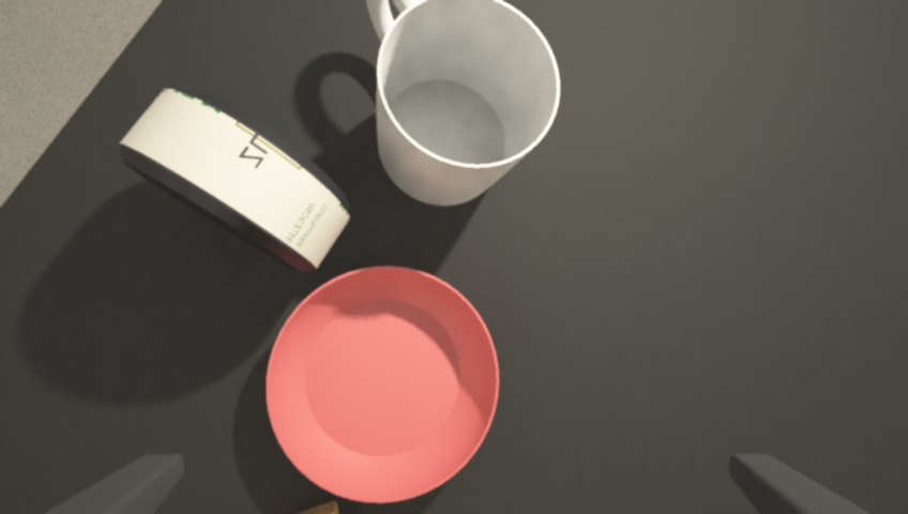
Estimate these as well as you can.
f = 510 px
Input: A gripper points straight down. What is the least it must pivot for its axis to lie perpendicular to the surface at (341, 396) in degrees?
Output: Approximately 0°
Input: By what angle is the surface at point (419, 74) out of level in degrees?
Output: Approximately 87°
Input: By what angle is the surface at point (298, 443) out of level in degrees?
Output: Approximately 64°
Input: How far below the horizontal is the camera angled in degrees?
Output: Approximately 77°
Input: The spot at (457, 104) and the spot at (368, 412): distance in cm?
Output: Approximately 16.4 centimeters
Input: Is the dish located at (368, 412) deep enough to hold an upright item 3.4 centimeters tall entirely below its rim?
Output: Nope
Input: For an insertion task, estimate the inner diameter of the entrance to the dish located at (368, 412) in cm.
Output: Approximately 10.0 centimeters
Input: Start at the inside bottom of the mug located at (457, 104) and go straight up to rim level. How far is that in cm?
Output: Approximately 6.7 centimeters
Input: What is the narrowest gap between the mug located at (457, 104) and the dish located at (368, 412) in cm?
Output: Approximately 3.8 centimeters
